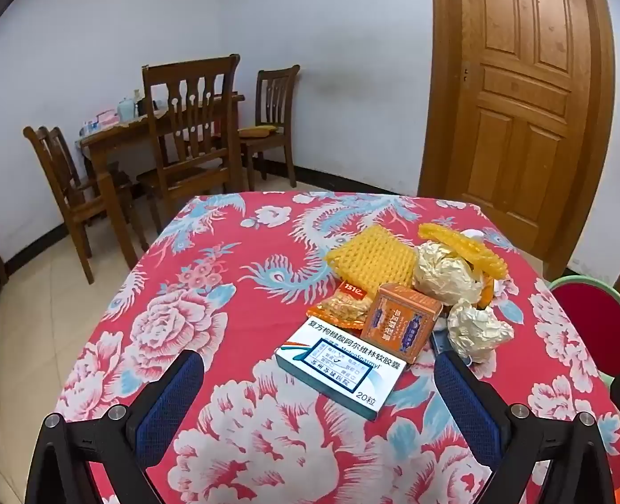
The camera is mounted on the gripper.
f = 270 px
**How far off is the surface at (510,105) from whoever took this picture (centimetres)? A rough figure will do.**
about 106 cm

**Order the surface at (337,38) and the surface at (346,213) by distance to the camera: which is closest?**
the surface at (346,213)

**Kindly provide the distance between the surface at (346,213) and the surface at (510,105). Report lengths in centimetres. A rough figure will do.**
about 143 cm

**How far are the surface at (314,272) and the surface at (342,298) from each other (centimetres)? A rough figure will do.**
about 7 cm

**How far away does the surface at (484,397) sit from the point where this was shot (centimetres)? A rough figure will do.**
about 7 cm

